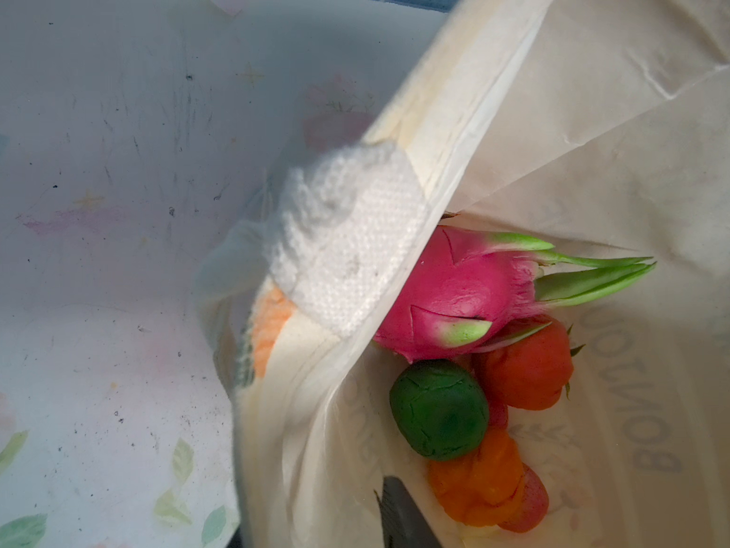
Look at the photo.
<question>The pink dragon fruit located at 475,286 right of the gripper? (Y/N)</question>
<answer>Y</answer>
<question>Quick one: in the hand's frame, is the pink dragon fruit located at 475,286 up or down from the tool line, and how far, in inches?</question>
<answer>up 0.8</answer>
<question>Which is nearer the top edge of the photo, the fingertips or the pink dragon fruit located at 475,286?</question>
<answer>the pink dragon fruit located at 475,286</answer>
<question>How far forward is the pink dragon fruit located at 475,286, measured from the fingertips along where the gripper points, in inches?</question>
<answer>3.7</answer>
